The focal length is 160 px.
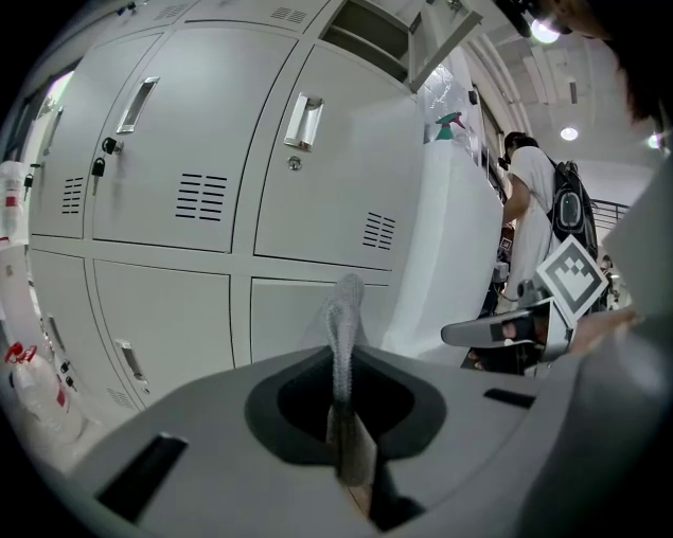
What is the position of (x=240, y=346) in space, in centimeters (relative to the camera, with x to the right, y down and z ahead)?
(-15.9, 12.8, 22.5)

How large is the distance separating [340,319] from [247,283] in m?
0.173

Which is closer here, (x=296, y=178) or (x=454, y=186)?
(x=296, y=178)

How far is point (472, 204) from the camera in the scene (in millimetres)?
328

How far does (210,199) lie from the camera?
0.169 m

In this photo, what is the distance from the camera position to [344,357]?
0.087 meters

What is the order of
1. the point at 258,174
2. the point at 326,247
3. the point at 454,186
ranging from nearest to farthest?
the point at 258,174 < the point at 326,247 < the point at 454,186

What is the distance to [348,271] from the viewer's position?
0.912 ft

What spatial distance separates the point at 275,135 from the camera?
0.589ft

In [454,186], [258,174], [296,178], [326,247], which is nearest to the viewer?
[258,174]

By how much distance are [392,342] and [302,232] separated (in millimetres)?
316

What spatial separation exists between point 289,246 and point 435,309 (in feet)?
1.168

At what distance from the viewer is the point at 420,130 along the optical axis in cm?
27.5

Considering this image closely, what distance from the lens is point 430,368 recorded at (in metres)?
0.063

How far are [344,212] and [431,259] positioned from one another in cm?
21.0

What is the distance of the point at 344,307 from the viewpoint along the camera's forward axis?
105mm

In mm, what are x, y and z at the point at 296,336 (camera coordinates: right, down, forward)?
(-66, 111, 247)

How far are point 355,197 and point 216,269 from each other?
0.239 meters

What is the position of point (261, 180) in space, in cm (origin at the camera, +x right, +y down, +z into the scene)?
(-10.3, -12.1, 19.0)

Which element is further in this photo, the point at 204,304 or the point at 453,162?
the point at 453,162

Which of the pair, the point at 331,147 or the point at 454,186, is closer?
the point at 331,147

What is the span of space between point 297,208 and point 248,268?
4.37 inches

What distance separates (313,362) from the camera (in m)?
0.076
